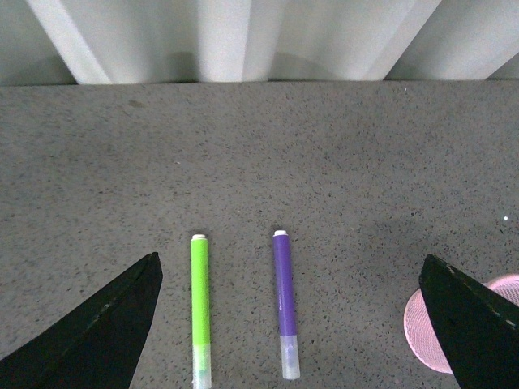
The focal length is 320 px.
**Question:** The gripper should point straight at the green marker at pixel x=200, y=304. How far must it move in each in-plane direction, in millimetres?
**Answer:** left: 62 mm, then down: 158 mm

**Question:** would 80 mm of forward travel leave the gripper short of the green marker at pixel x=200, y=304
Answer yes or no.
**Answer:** yes

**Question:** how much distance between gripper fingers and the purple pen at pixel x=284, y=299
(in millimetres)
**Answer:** 214 mm

